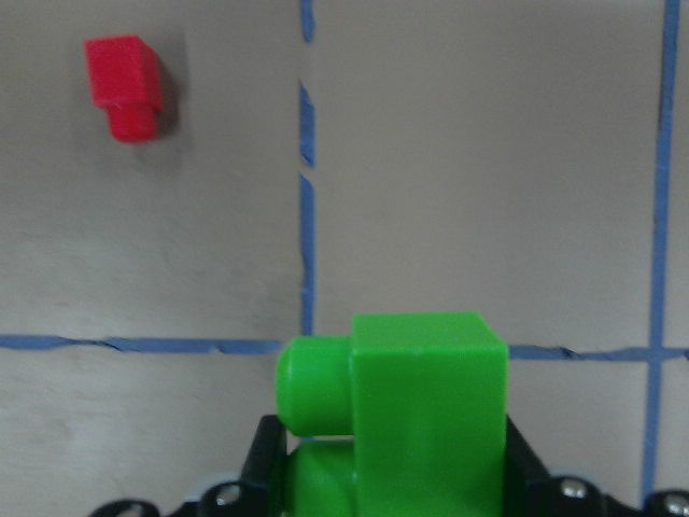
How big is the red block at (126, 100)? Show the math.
Physical size ≈ 6.0 cm
Edge pixels: (118, 35), (132, 142)
Size in pixels = sqrt((132 - 118)^2 + (142 - 35)^2) = 108 px
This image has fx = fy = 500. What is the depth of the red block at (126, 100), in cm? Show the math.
Depth = focal length * physical size / size in pixels = 500 * 6.0 / 108 = 27.8 cm
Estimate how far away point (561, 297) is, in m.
0.337
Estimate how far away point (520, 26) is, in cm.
32.1
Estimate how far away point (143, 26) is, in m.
0.316
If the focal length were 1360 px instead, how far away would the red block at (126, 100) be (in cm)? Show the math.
Depth = focal length * physical size / size in pixels = 1360 * 6.0 / 108 = 75.6 cm
